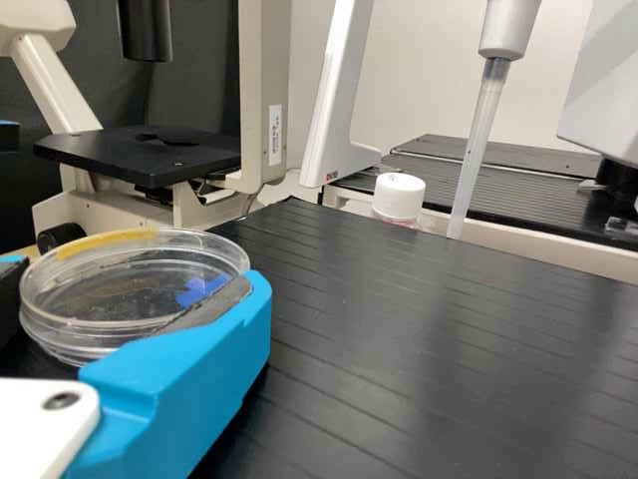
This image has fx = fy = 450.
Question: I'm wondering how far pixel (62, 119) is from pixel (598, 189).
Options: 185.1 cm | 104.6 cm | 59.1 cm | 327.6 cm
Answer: 59.1 cm

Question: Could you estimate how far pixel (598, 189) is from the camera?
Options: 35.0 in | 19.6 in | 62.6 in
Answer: 19.6 in

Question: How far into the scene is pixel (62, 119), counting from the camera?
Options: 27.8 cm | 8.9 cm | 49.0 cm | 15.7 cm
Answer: 49.0 cm

